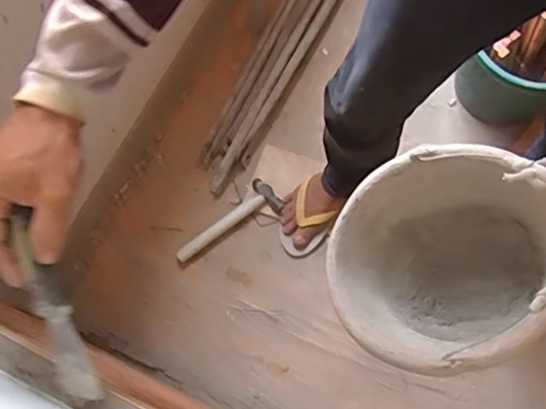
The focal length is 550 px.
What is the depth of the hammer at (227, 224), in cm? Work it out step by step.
Opposite edges: (181, 265), (268, 184)
Physical size across the view ≈ 26.0 cm
Size in the image = sqrt((268 - 181)^2 + (265 - 184)^2) = 119 px
Distance = focal length * physical size / size in the image = 550 * 26.0 / 119 = 120.2 cm
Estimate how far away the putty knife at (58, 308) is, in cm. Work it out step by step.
Opposite edges: (12, 207), (87, 402)
Physical size across the view ≈ 17.0 cm
Size in the image = sqrt((87 - 12)^2 + (402 - 207)^2) = 209 px
Distance = focal length * physical size / size in the image = 550 * 17.0 / 209 = 44.7 cm
